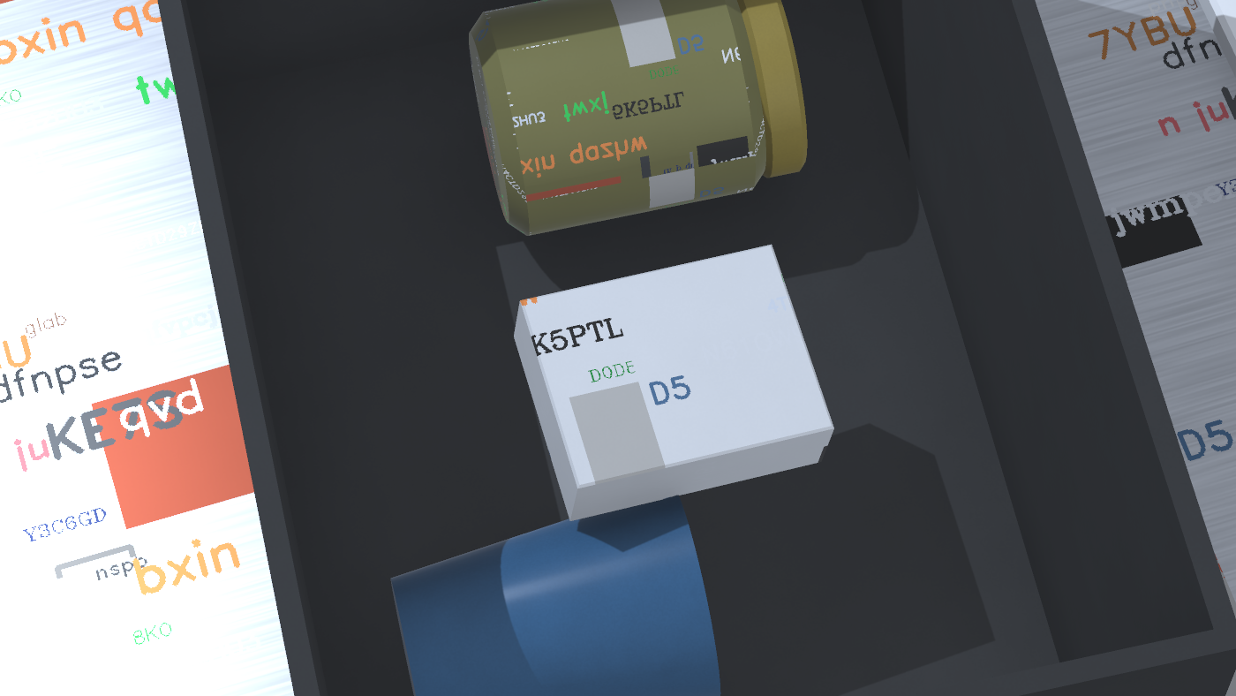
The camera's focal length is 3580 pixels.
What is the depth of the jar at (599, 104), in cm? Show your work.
Real size ≈ 11.2 cm
Edge pixels: (483, 128), (797, 65)
Size in the image = √((797 - 483)² + (128 - 65)²) = 320 px
Distance from the camera = focal length · real size / size in the image = 3580 · 11.2 / 320 = 125.3 cm
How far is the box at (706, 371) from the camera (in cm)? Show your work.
Real size ≈ 9.1 cm
Edge pixels: (537, 412), (807, 348)
Size in the image = √((807 - 537)² + (412 - 348)²) = 277 px
Distance from the camera = focal length · real size / size in the image = 3580 · 9.1 / 277 = 117.6 cm
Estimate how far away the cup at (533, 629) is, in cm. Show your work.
Real size ≈ 9.9 cm
Edge pixels: (406, 656), (704, 594)
Size in the image = √((704 - 406)² + (656 - 594)²) = 304 px
Distance from the camera = focal length · real size / size in the image = 3580 · 9.9 / 304 = 116.6 cm
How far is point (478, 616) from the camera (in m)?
1.162
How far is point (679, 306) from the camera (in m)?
1.179
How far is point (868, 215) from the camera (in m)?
1.301
